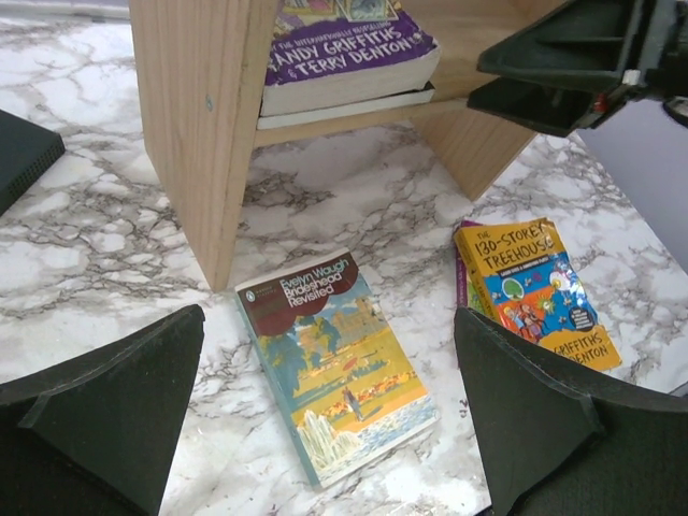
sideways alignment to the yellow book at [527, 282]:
Right 21.9cm
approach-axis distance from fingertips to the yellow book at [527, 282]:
22.0cm
